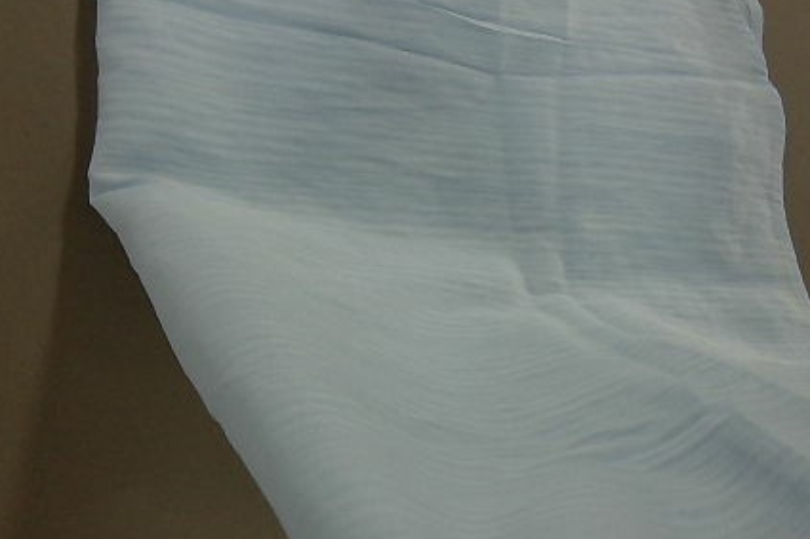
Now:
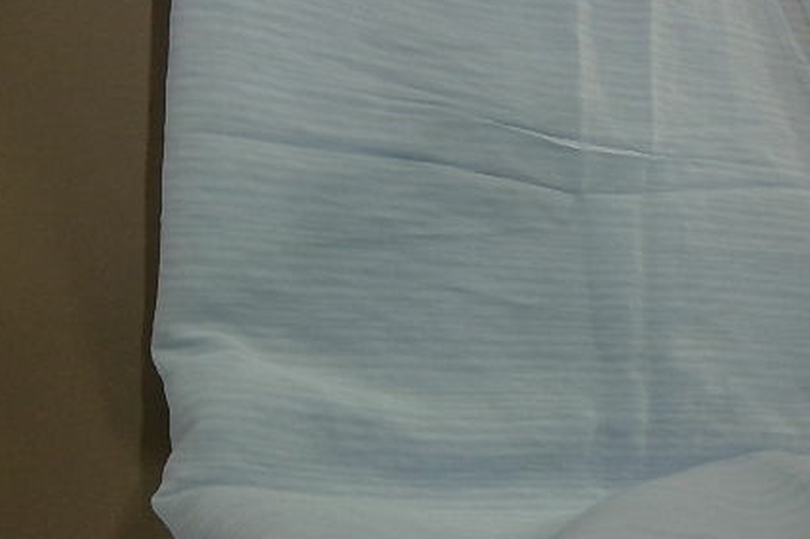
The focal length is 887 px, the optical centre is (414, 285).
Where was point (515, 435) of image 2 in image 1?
[434, 295]
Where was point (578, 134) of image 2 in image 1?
[497, 16]
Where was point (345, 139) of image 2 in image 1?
[273, 11]
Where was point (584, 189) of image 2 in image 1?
[502, 69]
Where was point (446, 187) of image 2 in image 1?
[370, 61]
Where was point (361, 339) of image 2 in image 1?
[288, 202]
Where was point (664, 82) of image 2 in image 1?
out of view
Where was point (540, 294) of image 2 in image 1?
[459, 166]
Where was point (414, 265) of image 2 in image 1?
[339, 134]
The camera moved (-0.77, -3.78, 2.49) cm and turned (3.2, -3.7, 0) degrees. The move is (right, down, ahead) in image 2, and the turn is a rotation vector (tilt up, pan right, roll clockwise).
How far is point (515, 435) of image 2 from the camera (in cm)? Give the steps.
Match in image 1: (434, 295)
Lens distortion: small
Corrected for the turn = (434, 295) rotated by (-3.2, 3.7, 0) degrees = (492, 345)
Parallax in y = 345 - 435 = -90 px
Pixels from centre = 345 - 285 = 60 px
Depth = (focal length * move down - pixels from centre * move ahead) / parallax = (887 * (-3.78) - 60 * 2.49) / (-90) = (-3352.86 - 149.4) / (-90) = -3502.26 / (-90) = 38.9 cm
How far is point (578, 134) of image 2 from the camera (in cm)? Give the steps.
Match in image 1: (497, 16)
Lens distortion: small
Corrected for the turn = (497, 16) rotated by (-3.2, 3.7, 0) degrees = (554, 67)
Parallax in y = 67 - 134 = -67 px
Pixels from centre = 67 - 285 = -218 px
Depth = (focal length * move down - pixels from centre * move ahead) / parallax = (887 * (-3.78) - (-218) * 2.49) / (-67) = (-3352.86 - (-542.82)) / (-67) = -2810.04 / (-67) = 41.9 cm
